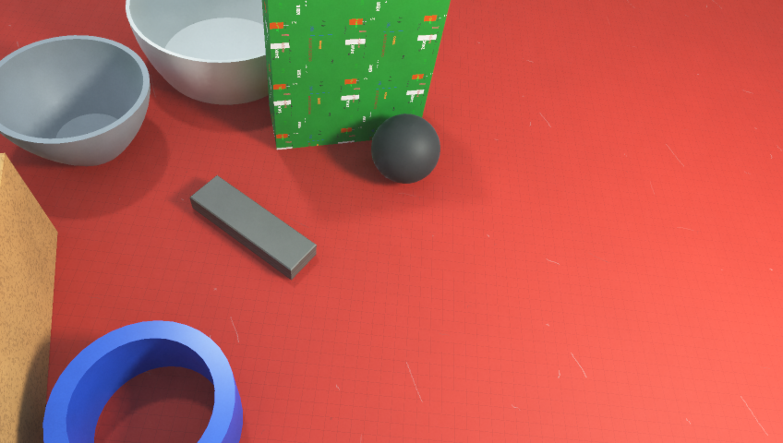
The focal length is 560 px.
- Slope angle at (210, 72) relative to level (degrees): 84 degrees
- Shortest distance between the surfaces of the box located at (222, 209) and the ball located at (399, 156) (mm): 83 millimeters
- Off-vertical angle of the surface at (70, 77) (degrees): 26 degrees
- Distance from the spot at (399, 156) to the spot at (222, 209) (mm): 139 millimeters
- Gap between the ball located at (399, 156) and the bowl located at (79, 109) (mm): 172 millimeters
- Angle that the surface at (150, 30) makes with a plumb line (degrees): 18 degrees
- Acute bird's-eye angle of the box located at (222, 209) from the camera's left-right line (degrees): 35 degrees
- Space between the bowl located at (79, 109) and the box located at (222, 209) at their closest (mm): 63 millimeters
